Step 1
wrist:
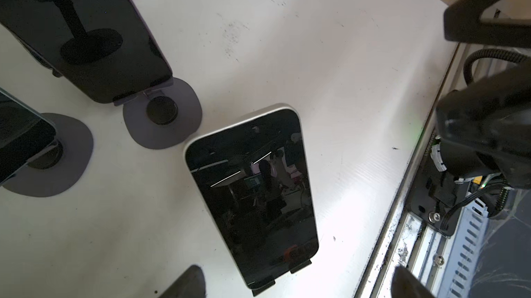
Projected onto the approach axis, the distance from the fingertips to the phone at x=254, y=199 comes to 6.3 cm.
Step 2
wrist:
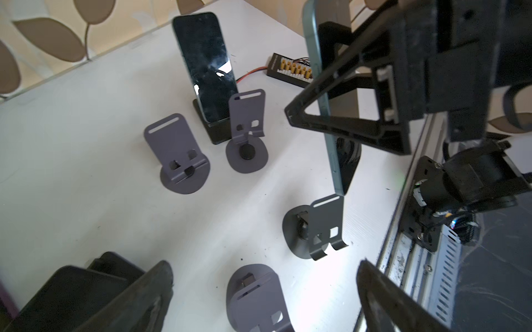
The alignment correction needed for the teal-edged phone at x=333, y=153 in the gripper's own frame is 5.3 cm right and 3.0 cm up.
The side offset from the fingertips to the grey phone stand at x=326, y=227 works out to 8.6 cm right.
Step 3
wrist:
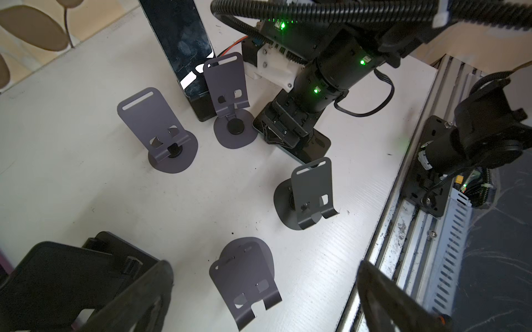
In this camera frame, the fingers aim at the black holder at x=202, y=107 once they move up.
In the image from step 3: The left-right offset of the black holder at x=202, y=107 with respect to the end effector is 11.4 cm left.
